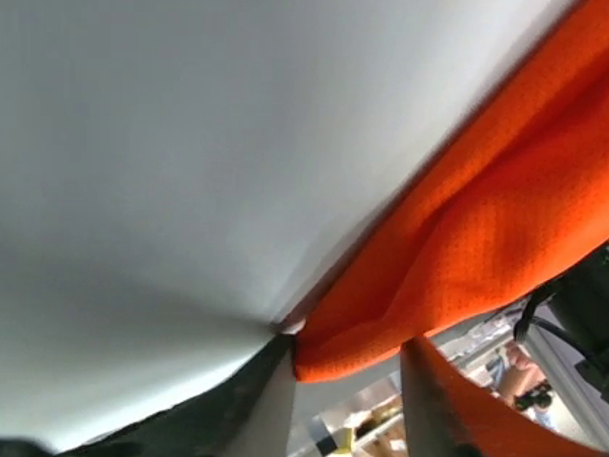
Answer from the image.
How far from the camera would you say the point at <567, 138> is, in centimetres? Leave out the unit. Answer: 8.4
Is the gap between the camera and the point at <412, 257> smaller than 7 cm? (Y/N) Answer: N
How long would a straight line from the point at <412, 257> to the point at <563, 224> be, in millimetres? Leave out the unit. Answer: 28
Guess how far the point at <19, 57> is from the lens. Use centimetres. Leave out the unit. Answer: 4.1
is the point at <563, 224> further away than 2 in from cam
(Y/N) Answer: Y
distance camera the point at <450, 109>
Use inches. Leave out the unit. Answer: 3.1
